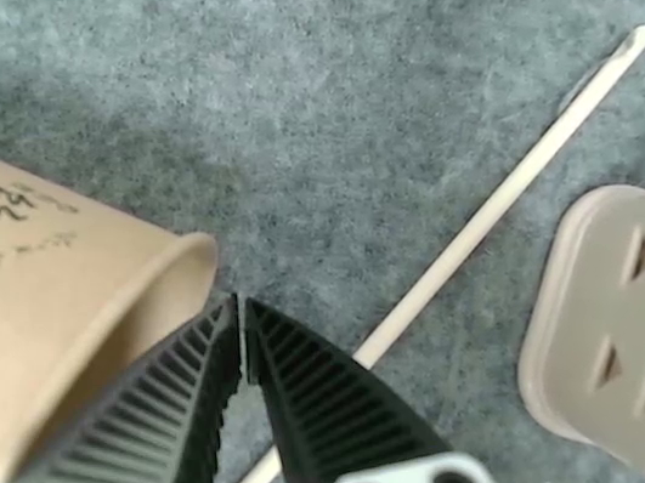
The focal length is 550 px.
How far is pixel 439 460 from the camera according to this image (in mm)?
74

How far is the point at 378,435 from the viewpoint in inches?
3.22

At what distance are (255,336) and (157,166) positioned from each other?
2.35 inches

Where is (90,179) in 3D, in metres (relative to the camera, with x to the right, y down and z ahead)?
(-0.062, -0.017, 0.145)

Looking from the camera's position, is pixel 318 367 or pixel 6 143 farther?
pixel 6 143

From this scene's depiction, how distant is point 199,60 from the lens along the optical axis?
14.6cm

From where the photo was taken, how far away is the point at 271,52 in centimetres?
14.9

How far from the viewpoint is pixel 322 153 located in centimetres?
15.2

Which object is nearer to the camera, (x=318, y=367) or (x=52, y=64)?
(x=318, y=367)

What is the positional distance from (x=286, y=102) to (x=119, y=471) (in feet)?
0.342

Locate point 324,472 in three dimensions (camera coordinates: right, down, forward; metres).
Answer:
(0.000, 0.032, 0.076)

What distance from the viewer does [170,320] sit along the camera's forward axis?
143 mm

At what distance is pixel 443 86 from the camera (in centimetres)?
15.6

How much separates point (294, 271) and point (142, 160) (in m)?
0.051

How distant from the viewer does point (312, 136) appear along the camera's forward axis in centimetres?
15.1

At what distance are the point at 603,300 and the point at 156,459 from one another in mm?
113

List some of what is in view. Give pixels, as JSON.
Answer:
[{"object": "brown paper cup", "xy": [21, 306]}]
